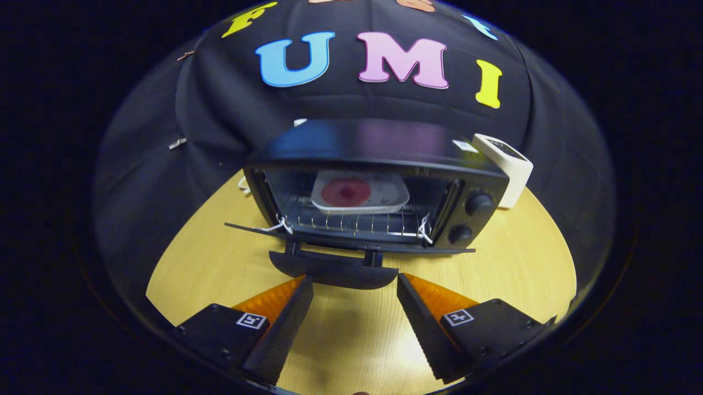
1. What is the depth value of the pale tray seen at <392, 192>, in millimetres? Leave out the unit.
285
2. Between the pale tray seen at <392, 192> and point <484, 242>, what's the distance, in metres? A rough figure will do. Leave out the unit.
0.23
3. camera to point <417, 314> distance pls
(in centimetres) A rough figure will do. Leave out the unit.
9
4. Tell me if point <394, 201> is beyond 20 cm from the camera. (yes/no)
yes
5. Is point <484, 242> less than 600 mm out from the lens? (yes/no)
yes
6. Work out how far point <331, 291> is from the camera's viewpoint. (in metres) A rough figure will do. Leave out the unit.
0.24
